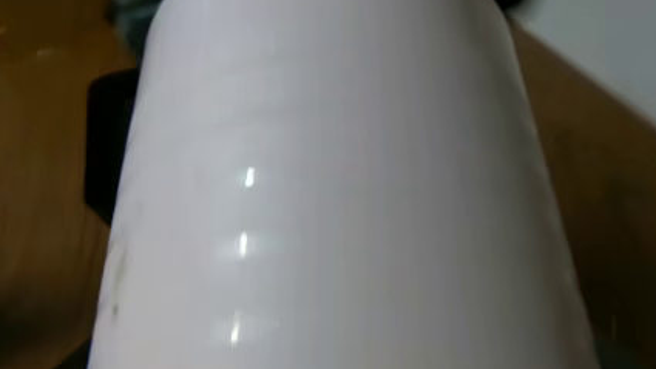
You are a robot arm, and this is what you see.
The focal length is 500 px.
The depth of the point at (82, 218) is 544 millimeters.
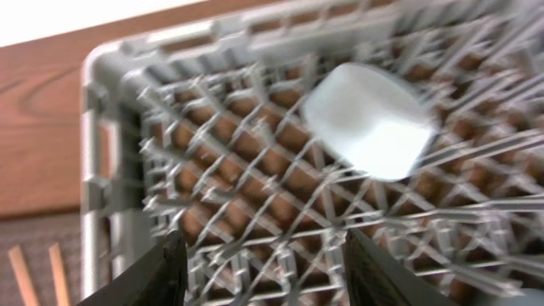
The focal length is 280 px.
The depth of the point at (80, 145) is 364 millimeters.
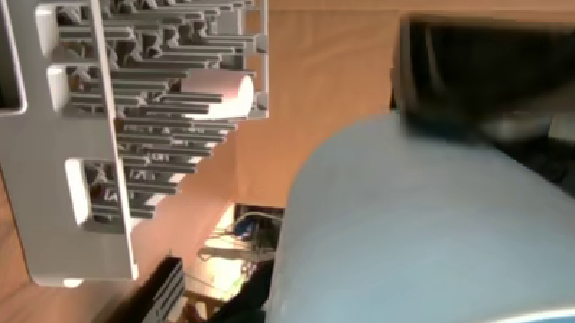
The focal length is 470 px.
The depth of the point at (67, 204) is 358 millimeters.
